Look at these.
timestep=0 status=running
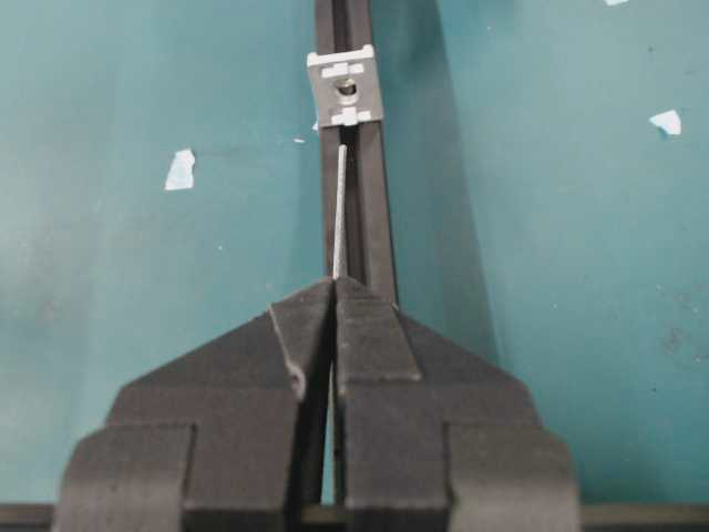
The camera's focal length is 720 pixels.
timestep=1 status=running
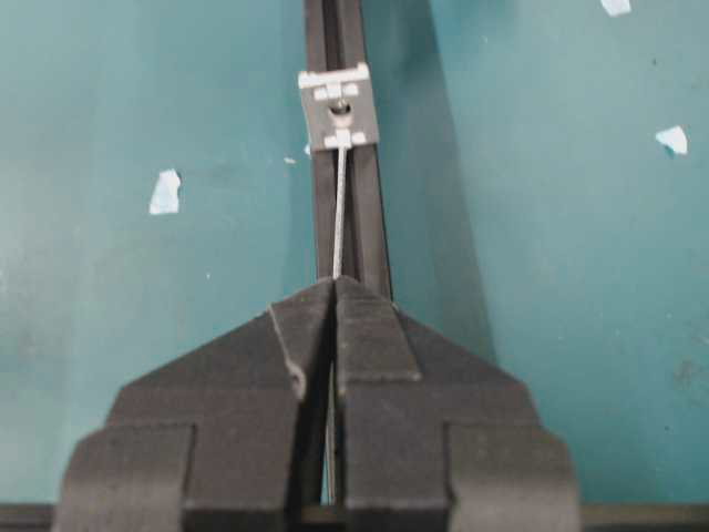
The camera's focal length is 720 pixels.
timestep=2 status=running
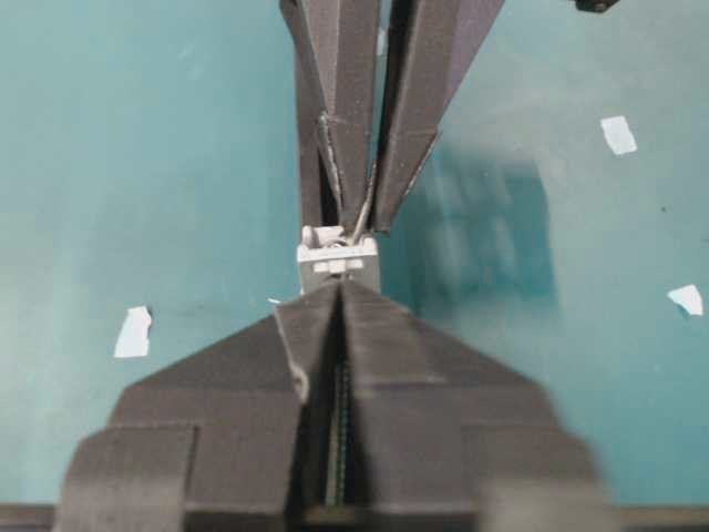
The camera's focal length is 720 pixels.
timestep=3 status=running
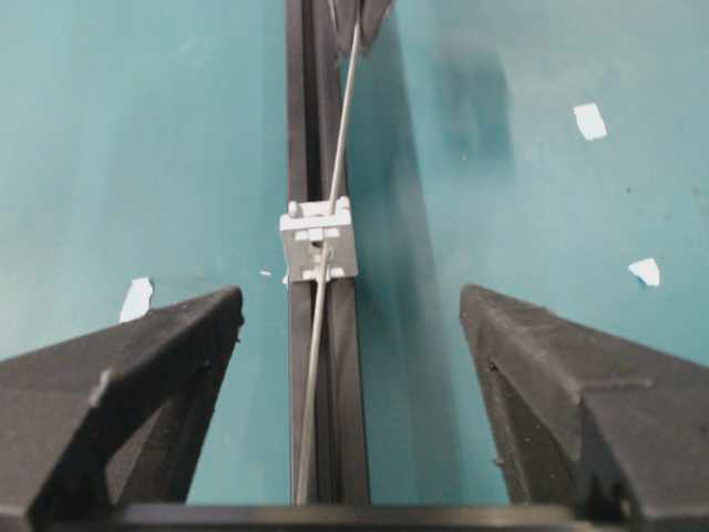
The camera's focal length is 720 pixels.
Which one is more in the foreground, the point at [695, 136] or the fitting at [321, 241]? the fitting at [321, 241]
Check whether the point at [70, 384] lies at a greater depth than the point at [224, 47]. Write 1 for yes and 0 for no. 0
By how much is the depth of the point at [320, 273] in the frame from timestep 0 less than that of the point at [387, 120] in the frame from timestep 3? 5.2 cm
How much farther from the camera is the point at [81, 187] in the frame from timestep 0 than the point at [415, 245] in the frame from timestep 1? 3.8 cm
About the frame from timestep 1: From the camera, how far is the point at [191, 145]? 27.2 cm
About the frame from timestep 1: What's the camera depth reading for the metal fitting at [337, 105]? 20.1 cm
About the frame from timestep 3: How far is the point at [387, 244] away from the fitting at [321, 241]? 7.2 cm
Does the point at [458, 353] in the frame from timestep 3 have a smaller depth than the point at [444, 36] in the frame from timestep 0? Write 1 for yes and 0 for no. 1
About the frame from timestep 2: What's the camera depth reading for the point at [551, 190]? 26.0 cm
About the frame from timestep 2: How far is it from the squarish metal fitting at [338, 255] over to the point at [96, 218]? 12.3 cm
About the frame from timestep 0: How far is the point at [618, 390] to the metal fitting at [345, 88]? 12.1 cm
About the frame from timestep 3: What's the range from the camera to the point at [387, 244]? 26.5 cm
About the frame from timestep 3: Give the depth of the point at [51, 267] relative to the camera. 26.7 cm
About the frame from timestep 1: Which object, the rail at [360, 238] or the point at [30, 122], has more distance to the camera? the point at [30, 122]
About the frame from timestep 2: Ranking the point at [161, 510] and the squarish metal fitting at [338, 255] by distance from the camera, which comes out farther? the squarish metal fitting at [338, 255]
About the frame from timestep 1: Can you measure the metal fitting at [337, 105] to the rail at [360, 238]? 3.8 cm
